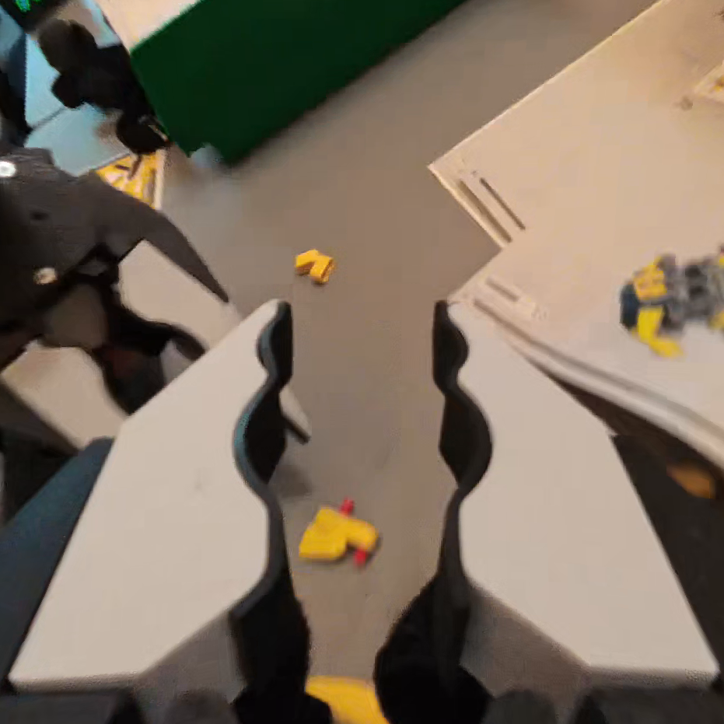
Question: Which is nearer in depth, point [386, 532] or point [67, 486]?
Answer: It's point [67, 486].

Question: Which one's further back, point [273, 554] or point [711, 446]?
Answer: It's point [711, 446].

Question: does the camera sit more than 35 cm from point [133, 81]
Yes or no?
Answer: Yes

